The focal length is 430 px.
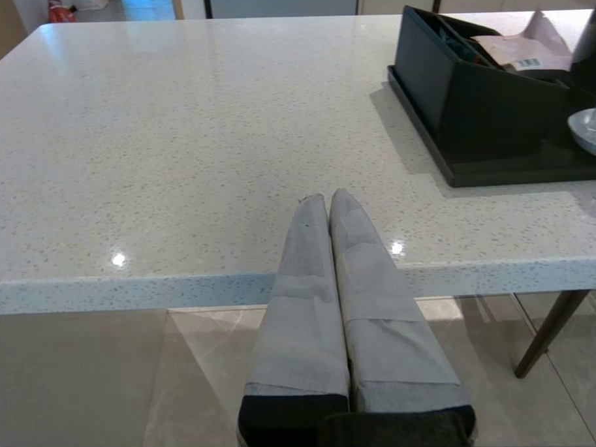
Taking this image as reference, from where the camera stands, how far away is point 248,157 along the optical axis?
42.8 centimetres

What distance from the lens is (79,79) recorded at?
56.3 centimetres

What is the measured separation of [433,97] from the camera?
429mm

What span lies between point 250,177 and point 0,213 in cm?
21.9

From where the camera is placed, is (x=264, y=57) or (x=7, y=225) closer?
(x=7, y=225)

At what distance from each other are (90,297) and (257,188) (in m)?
0.17

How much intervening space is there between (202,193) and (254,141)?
99mm

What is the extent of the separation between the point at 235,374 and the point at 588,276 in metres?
1.07

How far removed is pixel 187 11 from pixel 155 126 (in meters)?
1.69

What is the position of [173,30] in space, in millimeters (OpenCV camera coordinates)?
(-209, -323, 710)

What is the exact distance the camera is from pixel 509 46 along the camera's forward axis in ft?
1.44

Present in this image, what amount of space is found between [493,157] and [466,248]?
0.14m

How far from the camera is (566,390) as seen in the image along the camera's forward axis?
116.7 centimetres

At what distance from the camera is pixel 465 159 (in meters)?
0.42

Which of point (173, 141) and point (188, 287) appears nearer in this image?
point (188, 287)

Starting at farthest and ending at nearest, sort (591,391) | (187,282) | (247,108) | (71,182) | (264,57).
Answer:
1. (591,391)
2. (264,57)
3. (247,108)
4. (71,182)
5. (187,282)

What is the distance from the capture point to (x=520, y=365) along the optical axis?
3.872ft

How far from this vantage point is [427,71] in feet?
1.44

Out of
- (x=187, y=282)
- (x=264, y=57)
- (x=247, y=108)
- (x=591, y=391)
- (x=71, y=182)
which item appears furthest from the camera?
(x=591, y=391)

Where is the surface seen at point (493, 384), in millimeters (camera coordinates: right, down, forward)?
(549, 451, 1185)

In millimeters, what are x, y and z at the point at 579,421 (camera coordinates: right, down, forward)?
(739, 521, 1109)

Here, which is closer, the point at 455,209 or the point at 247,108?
the point at 455,209

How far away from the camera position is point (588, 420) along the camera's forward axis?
1111 millimetres
